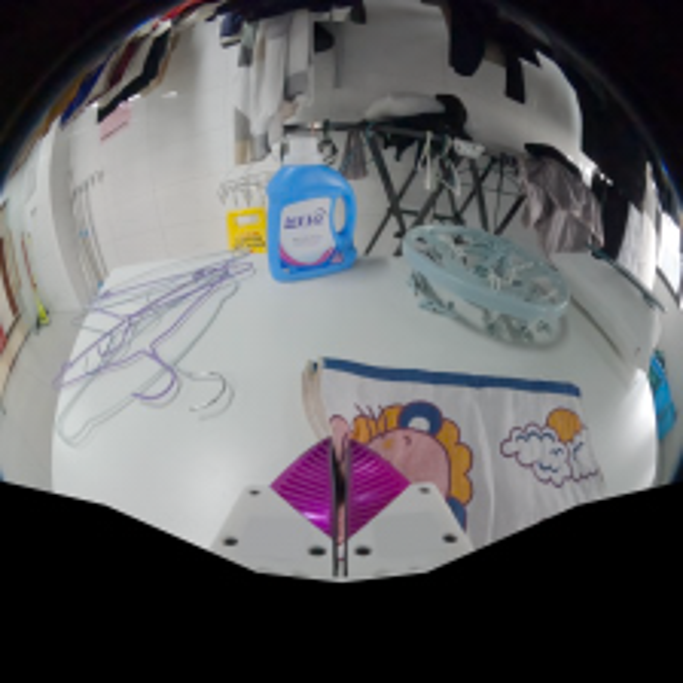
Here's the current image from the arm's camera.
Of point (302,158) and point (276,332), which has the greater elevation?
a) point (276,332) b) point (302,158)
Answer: b)
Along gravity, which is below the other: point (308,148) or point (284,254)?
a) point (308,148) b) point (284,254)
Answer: b)
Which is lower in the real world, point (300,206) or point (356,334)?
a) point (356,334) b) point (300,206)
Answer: a)
